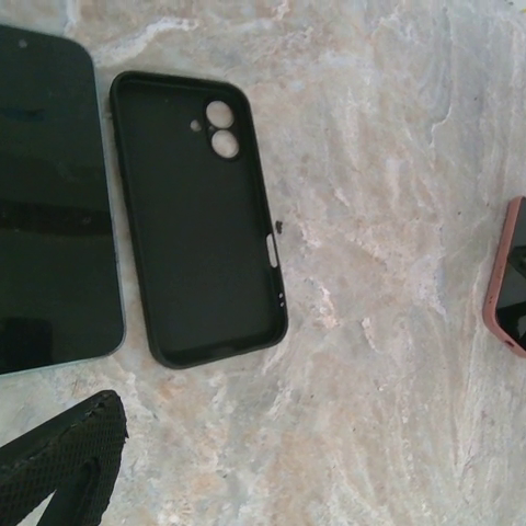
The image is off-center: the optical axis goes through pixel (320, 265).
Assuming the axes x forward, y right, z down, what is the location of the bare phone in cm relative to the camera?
(37.7, 16.5, 2.3)
